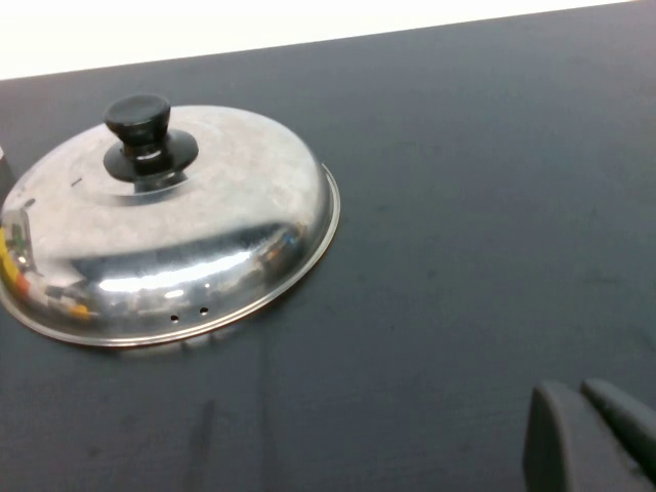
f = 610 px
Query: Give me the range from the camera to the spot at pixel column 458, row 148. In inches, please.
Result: Approximately 16.2 inches.
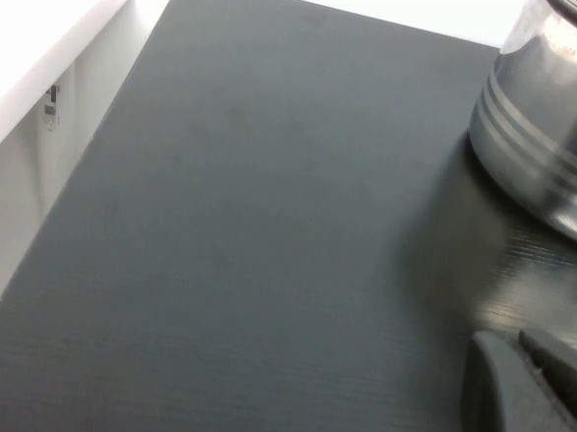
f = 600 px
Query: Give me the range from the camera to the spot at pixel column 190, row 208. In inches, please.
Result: Approximately 11.6 inches.
